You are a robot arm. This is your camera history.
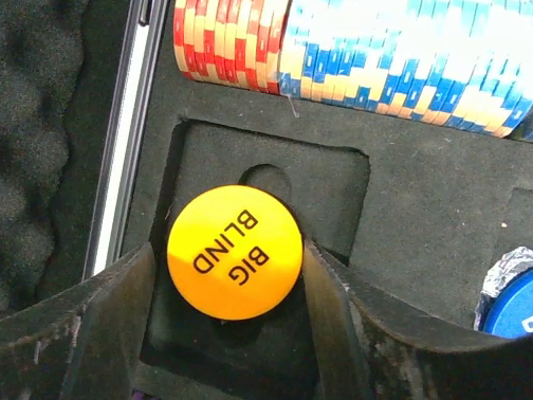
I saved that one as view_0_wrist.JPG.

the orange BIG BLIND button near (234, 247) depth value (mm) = 138
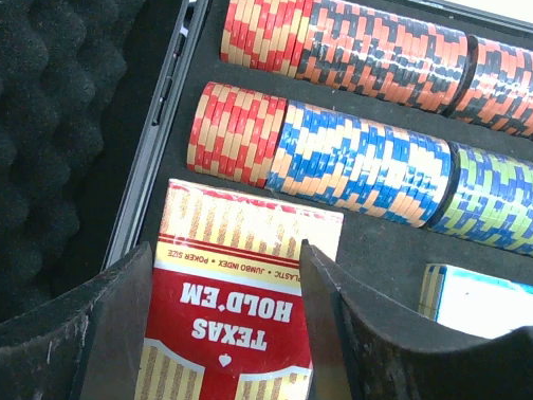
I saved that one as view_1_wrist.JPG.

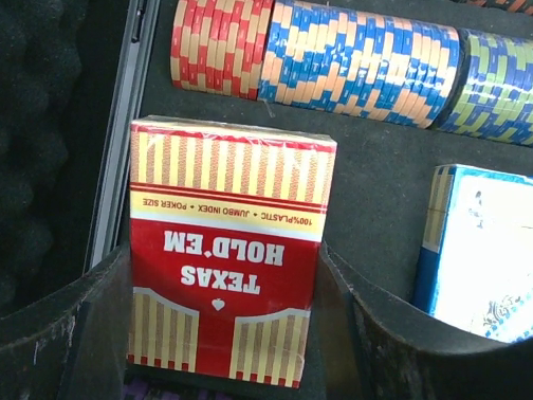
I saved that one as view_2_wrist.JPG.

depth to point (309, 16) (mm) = 150
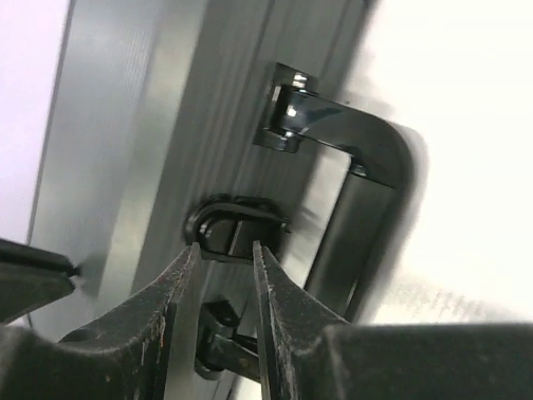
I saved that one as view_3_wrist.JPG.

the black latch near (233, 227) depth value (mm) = 185
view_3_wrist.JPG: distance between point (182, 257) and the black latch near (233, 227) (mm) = 56
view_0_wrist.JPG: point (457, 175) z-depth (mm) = 127
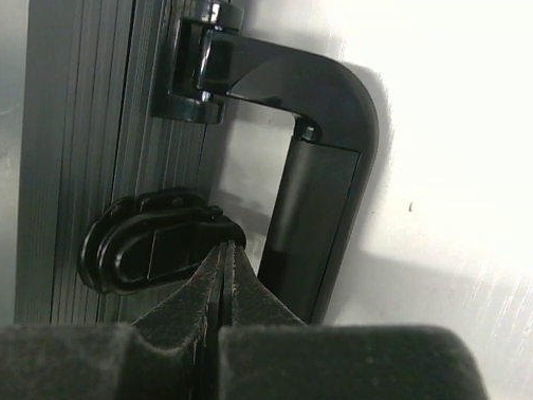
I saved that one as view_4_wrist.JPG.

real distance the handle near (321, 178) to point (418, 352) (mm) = 102
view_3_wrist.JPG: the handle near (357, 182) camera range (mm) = 174
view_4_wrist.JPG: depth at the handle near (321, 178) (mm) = 133
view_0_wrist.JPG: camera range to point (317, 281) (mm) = 135
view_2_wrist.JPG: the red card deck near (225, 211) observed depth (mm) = 134
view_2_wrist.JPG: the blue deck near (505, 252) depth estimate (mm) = 152
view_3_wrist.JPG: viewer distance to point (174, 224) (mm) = 179
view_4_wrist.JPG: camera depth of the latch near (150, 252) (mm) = 141
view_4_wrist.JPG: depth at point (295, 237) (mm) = 138
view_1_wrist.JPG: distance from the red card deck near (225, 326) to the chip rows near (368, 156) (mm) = 84
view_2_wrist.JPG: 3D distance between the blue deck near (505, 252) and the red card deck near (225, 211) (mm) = 102
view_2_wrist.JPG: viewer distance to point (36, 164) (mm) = 144
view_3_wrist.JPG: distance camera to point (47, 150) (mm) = 308
